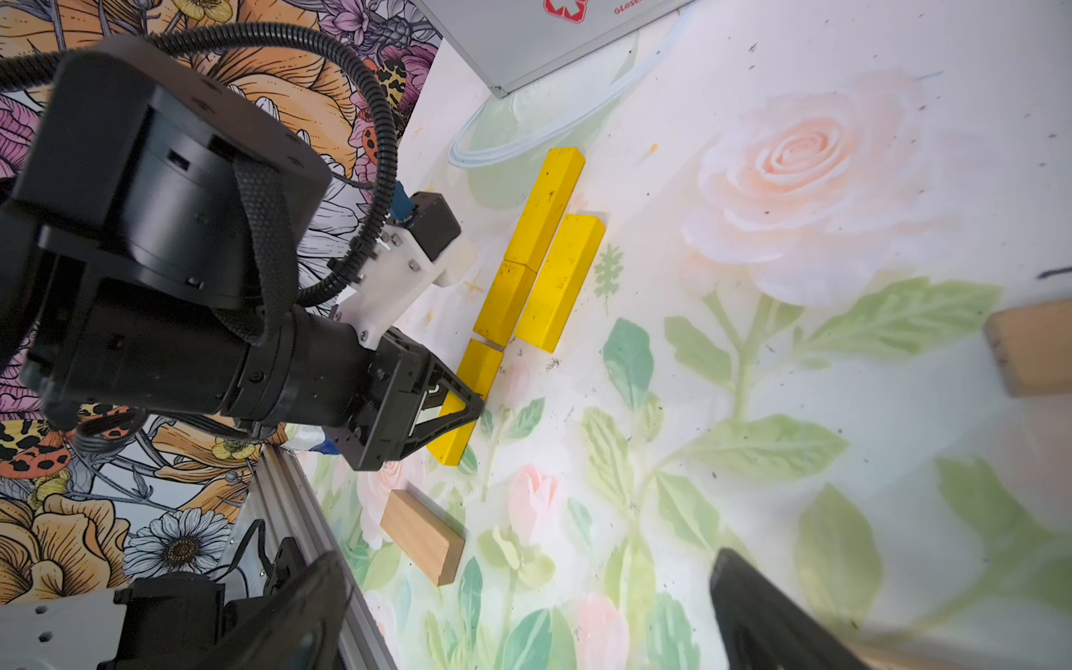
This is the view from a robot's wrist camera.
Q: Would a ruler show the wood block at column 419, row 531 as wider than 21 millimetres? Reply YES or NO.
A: YES
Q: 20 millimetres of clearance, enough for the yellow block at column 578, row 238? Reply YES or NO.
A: NO
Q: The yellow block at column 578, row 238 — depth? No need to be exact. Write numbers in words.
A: Two hundred fifty-seven millimetres
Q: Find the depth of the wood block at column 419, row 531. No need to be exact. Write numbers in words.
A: Two hundred eighty-four millimetres
